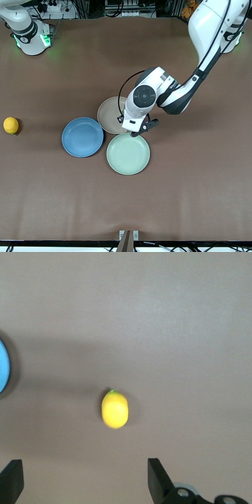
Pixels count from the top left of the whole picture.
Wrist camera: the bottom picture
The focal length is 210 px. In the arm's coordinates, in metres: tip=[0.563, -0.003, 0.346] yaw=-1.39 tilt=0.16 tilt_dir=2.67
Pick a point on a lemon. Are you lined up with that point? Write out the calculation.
Lemon: pixel (114, 409)
Going straight down, the gripper lands at: (108, 374)
Offset right in the picture ≈ 0.017 m
Offset up in the picture ≈ -0.064 m
Picture right, in the arm's axes = (cos(yaw), sin(yaw)) = (cos(-1.39), sin(-1.39)) = (0.180, -0.984)
Picture up, in the arm's axes = (-sin(yaw), cos(yaw)) = (0.984, 0.180)
Move = offset right × picture right + offset up × picture up = 0.017 × (0.180, -0.984) + (-0.064) × (0.984, 0.180) = (-0.060, -0.028) m
Goal = tip + move = (0.563, -0.003) + (-0.060, -0.028) = (0.503, -0.031) m
Length of the move = √((-0.060)² + (-0.028)²) = 0.066 m
Lined up (within 0.02 m)? 0.066 ≥ 0.02, so no
